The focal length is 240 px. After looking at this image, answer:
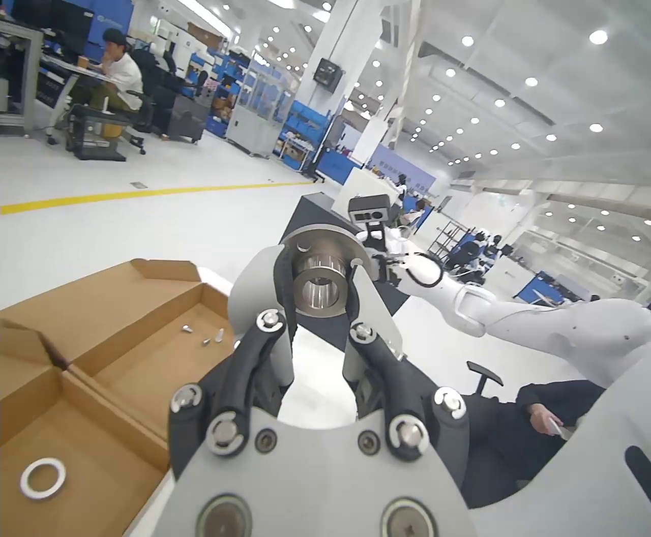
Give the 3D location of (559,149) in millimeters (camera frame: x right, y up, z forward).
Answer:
(5908, 2977, 5426)

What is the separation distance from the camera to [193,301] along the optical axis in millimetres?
611

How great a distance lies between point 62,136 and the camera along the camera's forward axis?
2.325m

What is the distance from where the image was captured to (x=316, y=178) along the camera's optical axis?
261.65 inches

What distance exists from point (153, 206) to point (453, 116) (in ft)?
24.656

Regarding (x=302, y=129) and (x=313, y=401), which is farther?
(x=302, y=129)

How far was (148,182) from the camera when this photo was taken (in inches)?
99.57

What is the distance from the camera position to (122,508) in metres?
0.286

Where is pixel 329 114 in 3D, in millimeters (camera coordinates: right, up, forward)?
(277, 3363, 5121)

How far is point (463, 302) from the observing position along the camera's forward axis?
58.7cm

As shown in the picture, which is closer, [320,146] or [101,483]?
[101,483]

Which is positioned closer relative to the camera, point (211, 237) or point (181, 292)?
point (181, 292)

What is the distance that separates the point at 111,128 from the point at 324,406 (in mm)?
3408

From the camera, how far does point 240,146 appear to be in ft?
19.672

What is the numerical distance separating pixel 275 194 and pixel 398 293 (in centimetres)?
380.2

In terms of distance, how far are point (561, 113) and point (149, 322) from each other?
762.6 cm

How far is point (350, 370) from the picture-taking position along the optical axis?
93 millimetres
